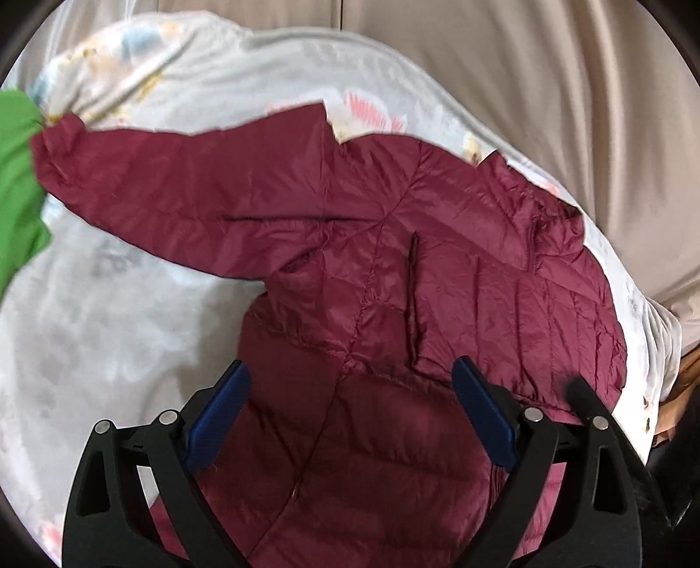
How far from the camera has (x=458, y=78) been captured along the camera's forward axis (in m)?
0.30

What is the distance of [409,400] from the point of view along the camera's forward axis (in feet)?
0.57

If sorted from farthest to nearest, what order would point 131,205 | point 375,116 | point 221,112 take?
1. point 375,116
2. point 221,112
3. point 131,205

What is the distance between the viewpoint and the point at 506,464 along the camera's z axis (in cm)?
5.8

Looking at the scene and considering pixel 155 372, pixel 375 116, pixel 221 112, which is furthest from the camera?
pixel 375 116

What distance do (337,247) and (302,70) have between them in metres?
0.29

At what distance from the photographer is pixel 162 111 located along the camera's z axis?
0.802 feet

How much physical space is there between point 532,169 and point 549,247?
0.594 ft

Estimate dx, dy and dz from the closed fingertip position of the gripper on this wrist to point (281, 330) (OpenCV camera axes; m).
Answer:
(-0.046, -0.004, 0.044)

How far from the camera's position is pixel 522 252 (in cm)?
26.9

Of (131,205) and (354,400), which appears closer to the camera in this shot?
(354,400)

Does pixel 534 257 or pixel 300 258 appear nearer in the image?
pixel 300 258

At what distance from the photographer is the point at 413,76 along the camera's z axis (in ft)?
1.06

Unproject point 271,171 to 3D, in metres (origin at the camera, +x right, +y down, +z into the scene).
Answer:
(-0.066, -0.095, 0.206)

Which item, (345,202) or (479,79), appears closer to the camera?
(345,202)

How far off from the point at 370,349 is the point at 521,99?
419 millimetres

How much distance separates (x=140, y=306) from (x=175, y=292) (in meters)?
0.04

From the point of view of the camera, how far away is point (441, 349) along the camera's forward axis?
0.660ft

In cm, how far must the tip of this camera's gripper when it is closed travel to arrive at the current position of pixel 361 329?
6.2

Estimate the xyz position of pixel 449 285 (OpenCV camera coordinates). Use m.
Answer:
(0.090, 0.001, 0.229)

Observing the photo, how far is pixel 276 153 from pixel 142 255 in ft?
0.51

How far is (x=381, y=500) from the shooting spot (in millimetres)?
133

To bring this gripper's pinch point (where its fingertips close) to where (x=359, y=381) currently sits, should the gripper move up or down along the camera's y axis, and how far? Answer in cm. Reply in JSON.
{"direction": "down", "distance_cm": 3.2}

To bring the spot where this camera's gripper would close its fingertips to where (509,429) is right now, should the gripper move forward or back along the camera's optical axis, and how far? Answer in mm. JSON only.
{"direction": "back", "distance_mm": 68}

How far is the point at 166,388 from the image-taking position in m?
0.15

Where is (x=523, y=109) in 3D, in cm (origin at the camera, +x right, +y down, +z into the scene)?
(27.2, -27.1, 28.3)

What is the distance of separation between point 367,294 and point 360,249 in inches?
1.58
